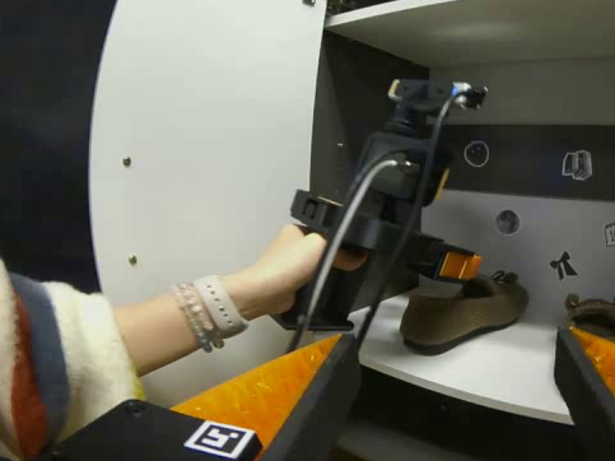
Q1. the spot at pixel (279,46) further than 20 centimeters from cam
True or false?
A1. True

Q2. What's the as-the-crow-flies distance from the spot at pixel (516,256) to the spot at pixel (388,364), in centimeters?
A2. Around 29.7 centimeters.

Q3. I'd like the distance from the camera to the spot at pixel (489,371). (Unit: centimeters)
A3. The camera is 40.8 centimeters from the spot at pixel (489,371).

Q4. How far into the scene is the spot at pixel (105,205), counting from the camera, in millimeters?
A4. 338 millimeters or so.

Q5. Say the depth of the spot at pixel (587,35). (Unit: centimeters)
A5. About 33.3 centimeters.

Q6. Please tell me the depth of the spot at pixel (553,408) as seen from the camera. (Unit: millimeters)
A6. Depth: 312 millimeters.

